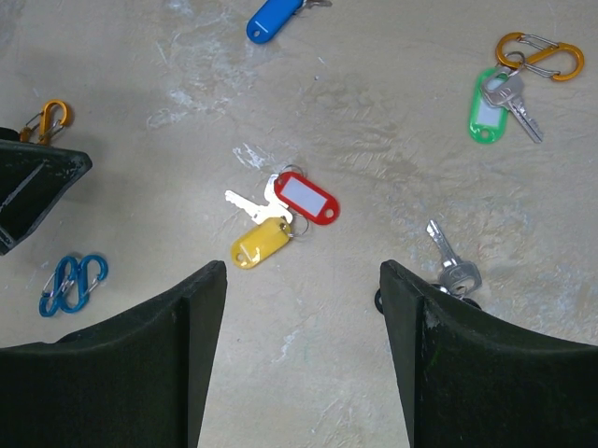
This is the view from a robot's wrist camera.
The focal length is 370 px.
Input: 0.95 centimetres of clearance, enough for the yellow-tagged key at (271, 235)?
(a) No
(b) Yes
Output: a
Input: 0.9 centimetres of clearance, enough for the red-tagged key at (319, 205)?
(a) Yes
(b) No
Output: b
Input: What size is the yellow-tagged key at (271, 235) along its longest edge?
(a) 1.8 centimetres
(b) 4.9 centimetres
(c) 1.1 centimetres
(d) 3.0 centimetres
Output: b
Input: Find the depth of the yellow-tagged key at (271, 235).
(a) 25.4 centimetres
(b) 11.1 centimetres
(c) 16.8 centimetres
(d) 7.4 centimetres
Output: a
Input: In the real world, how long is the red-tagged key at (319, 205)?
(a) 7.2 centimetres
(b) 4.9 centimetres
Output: b
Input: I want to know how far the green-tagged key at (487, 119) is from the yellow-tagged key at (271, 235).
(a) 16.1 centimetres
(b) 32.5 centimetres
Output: a
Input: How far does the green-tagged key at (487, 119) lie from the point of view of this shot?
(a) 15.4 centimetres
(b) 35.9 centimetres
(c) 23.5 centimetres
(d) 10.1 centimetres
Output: c
